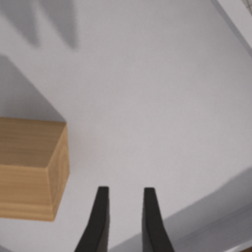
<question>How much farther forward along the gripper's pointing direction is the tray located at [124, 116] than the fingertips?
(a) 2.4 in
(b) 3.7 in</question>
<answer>a</answer>
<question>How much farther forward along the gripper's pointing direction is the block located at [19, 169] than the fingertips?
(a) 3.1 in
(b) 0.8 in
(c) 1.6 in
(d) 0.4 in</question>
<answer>b</answer>
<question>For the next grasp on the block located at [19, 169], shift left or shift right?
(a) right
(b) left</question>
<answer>b</answer>
